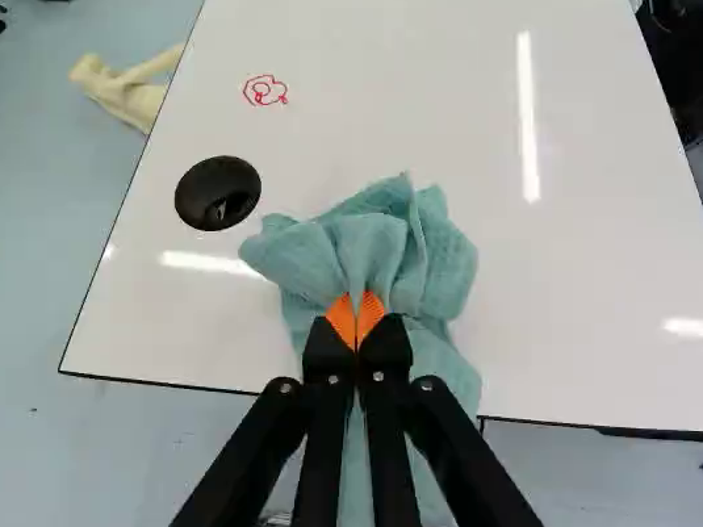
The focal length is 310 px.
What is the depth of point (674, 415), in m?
0.248
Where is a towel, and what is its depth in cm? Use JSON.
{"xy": [389, 242], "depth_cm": 18.7}
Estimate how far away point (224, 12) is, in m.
0.427
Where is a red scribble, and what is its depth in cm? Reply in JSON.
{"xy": [260, 91], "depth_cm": 37.6}
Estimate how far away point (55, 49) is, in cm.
148.4
